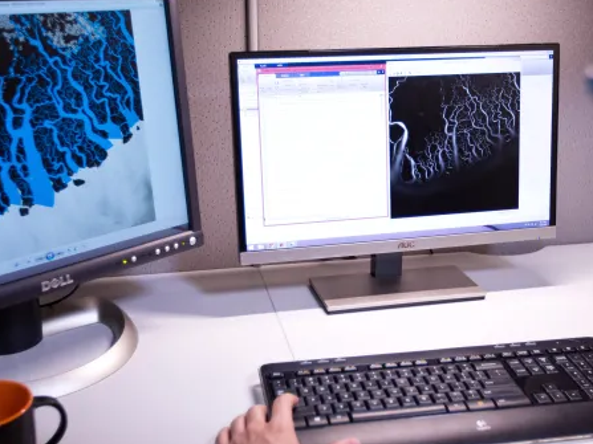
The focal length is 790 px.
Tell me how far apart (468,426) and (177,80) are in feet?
2.05

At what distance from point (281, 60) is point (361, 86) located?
131mm

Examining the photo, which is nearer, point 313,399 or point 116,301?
point 313,399

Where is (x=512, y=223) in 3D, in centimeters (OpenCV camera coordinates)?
(36, 0, 131)

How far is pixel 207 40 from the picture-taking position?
1331mm

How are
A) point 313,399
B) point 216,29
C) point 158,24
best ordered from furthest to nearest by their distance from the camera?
point 216,29 > point 158,24 > point 313,399

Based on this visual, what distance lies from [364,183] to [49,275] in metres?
0.49

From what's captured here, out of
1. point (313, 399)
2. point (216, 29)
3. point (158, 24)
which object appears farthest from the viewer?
point (216, 29)

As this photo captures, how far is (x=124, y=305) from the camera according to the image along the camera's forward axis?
4.25ft

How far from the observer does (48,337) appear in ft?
3.87

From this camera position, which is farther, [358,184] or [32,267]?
[358,184]

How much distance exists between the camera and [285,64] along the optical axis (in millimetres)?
1182

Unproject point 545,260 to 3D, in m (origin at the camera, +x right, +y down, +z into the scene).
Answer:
(0.47, 0.07, 1.48)

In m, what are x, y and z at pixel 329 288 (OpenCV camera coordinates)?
(0.06, 0.11, 1.31)

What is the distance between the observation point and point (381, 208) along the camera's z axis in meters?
1.26

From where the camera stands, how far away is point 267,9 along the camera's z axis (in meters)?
1.33

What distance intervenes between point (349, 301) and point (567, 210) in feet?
1.87

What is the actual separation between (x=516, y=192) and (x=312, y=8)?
0.46 meters

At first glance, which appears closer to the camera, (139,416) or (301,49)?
(139,416)

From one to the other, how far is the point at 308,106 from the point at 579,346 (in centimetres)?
52

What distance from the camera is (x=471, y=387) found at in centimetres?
95

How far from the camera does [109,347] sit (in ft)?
3.71

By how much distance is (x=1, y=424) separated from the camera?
781mm
